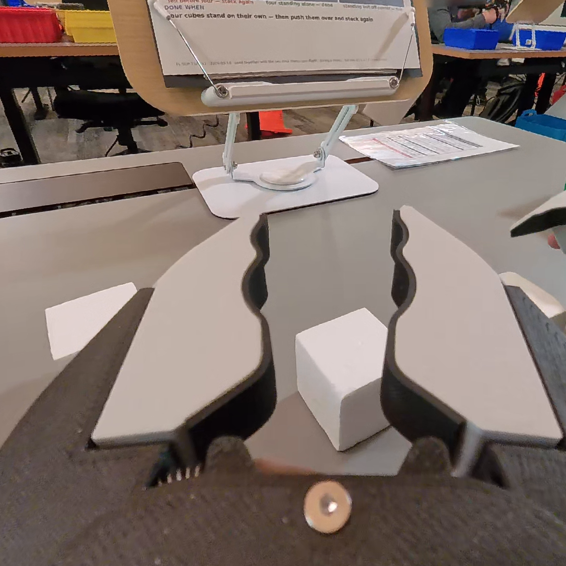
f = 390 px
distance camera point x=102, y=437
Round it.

~7 centimeters

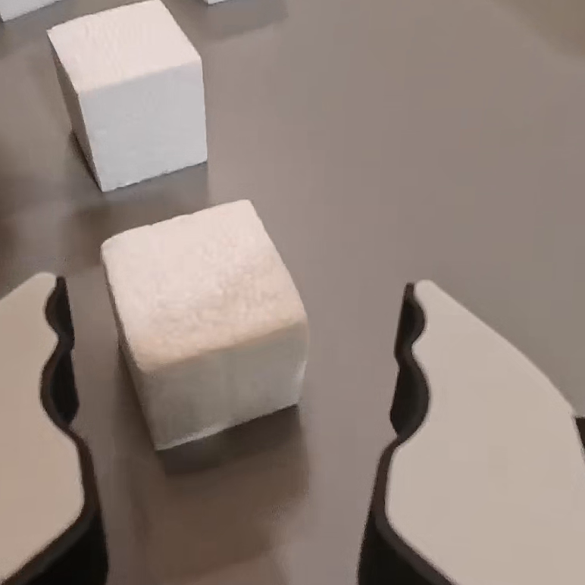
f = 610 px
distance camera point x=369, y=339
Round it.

~22 centimeters

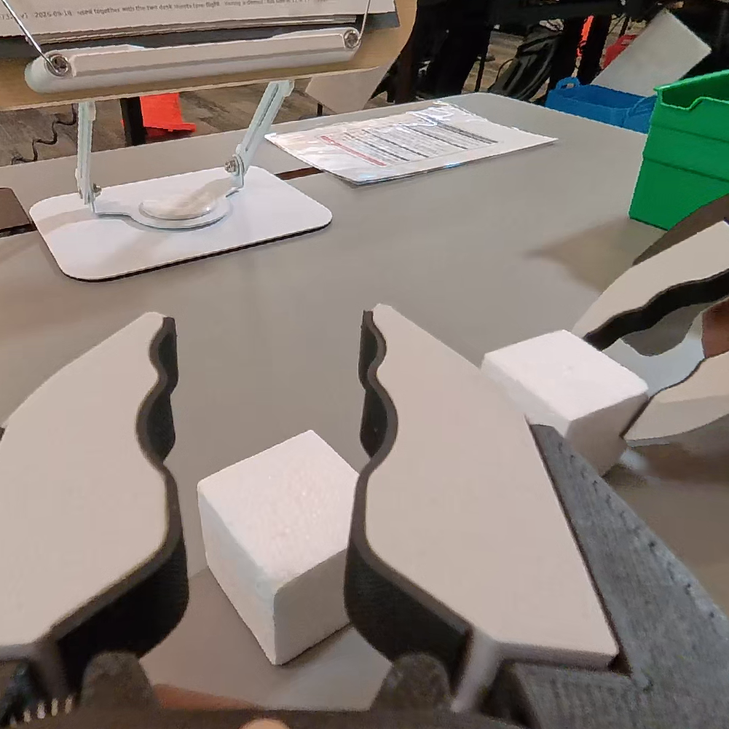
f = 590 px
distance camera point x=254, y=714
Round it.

~5 centimeters

